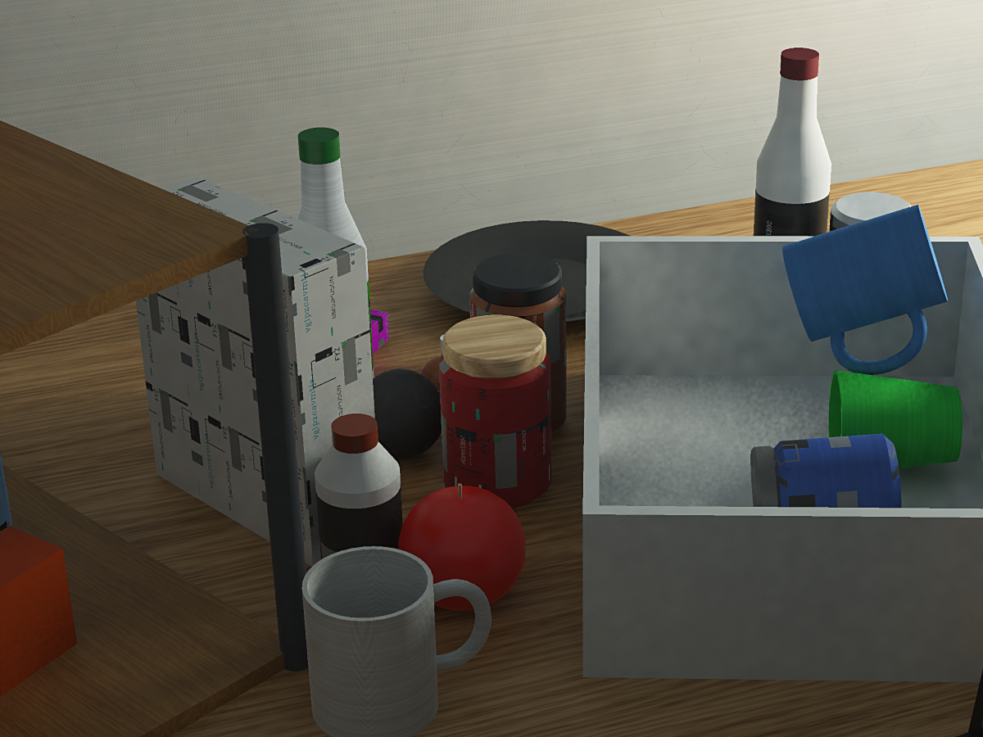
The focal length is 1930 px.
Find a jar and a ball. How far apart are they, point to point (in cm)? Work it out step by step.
Jar: at (496, 408), depth: about 132.8 cm
Ball: at (406, 412), depth: about 139.9 cm
Difference across the image: about 6.5 cm
Depth difference = 139.9 - 132.8 = 7.1 cm
Straight-line distance = sqrt(difference across the image^2 + depth difference^2) = sqrt(6.5^2 + 7.1^2) = 9.6 cm
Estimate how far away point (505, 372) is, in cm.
131.9
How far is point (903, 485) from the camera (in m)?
1.39
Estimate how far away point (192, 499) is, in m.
1.40
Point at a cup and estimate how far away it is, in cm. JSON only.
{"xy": [899, 415], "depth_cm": 135.5}
